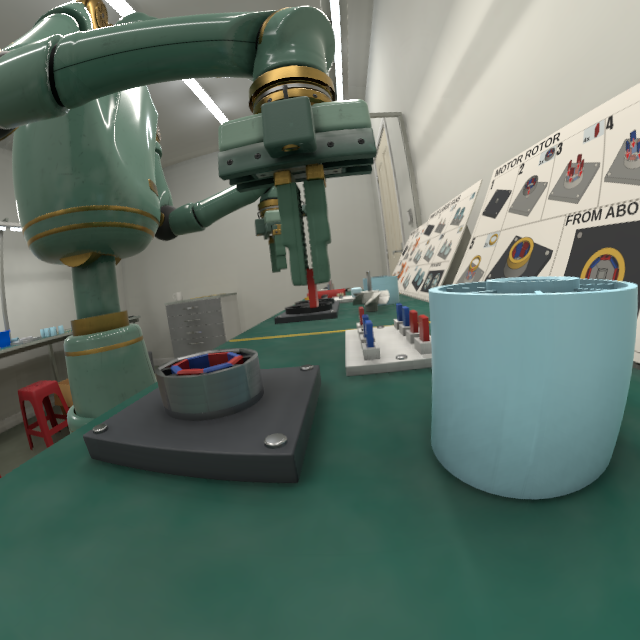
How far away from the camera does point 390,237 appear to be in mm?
2486

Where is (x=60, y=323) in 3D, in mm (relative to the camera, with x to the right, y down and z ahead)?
(-2858, 39, 2415)

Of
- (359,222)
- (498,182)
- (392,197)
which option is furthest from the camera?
(359,222)

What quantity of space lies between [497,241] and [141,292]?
420.1 cm

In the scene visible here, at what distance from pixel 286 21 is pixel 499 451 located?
0.28m

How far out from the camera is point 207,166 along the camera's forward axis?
327.0cm

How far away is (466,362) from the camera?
0.263 ft

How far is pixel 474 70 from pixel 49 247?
1.05 meters

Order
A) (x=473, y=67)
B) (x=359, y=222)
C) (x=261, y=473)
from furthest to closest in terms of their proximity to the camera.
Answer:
(x=359, y=222), (x=473, y=67), (x=261, y=473)

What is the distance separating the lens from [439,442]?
9.8cm

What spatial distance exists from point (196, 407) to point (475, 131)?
936mm

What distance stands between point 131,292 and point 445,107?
13.703ft

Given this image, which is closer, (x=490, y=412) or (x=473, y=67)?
(x=490, y=412)

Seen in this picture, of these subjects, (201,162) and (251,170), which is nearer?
(251,170)

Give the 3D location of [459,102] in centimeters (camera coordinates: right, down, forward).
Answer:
(43.7, -68.1, 68.9)

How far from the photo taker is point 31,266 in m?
2.00

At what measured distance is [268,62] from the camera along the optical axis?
163mm

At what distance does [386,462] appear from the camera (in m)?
0.11

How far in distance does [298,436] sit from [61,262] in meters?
0.61

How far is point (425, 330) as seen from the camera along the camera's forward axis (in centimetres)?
22.0

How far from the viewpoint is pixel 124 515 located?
75mm

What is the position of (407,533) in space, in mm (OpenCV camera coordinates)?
(25, 61, 67)

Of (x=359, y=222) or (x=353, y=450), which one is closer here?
(x=353, y=450)
